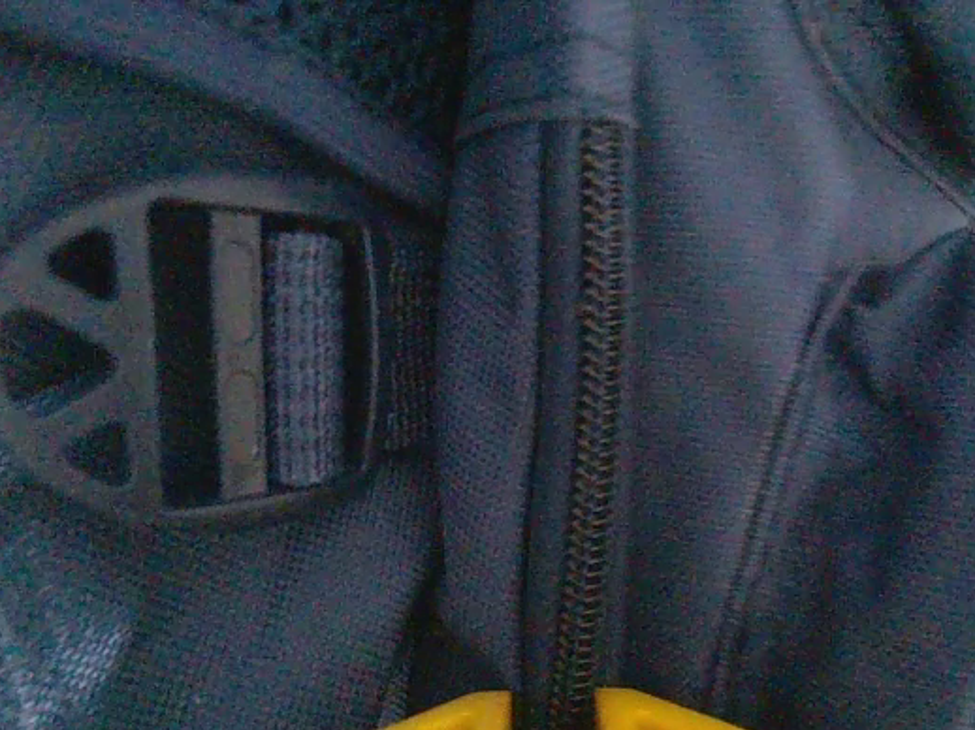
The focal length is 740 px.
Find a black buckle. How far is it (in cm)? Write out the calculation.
Pixel: (127, 375)
Edges: (183, 181), (183, 520)
Span in the image = 520 - 181 = 339 px
True span: about 3.5 cm
Depth = focal length * true span / span in the image = 740 * 3.5 / 339 = 7.6 cm
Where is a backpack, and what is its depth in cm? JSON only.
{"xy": [403, 356], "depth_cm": 9.0}
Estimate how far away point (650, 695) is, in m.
0.086
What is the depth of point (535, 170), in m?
0.078
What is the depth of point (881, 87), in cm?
9.7
